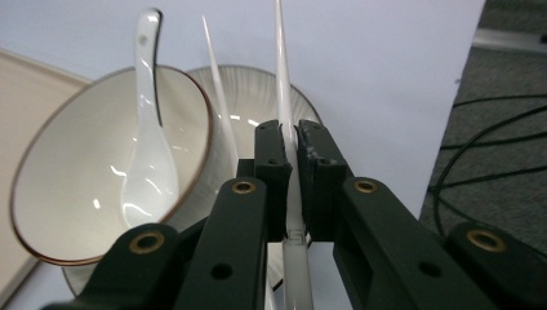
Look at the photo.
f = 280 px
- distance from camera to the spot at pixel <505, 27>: 109.1 centimetres
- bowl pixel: <78, 194>
